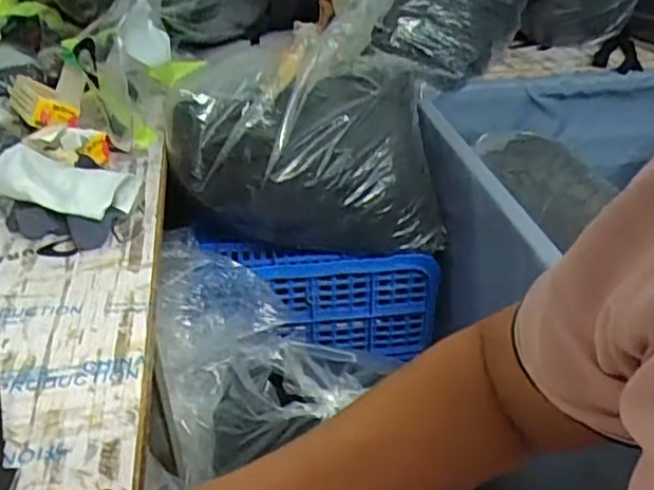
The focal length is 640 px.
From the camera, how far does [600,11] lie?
52.90 inches

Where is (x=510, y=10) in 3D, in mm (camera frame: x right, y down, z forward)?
(355, -454, 1237)

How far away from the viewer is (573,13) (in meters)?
1.324

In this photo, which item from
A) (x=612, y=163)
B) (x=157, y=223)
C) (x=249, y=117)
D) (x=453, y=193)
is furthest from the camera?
(x=612, y=163)

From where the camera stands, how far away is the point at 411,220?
983 mm

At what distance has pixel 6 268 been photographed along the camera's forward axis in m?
0.682

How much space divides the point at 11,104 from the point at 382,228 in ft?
1.904

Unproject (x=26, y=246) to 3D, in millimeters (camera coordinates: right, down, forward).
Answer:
(-335, 2, 715)

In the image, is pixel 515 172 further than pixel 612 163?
No

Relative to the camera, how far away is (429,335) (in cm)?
109.5

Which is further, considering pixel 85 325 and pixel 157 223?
pixel 157 223

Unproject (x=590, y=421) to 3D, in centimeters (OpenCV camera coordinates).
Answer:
(12.3, 8.3, 30.0)

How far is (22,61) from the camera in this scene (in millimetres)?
1091

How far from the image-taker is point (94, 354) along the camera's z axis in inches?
22.68

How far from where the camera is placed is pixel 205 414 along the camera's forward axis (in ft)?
2.756

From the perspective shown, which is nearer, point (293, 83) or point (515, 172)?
point (293, 83)

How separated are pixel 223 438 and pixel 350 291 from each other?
1.014ft

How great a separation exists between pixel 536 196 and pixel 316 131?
0.379m

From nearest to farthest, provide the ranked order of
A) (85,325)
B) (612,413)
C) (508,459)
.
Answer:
(612,413), (508,459), (85,325)

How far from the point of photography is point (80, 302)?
0.638 m

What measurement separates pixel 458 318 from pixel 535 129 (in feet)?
1.341

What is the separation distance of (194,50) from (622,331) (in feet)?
3.770

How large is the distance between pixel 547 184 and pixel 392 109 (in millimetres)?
282
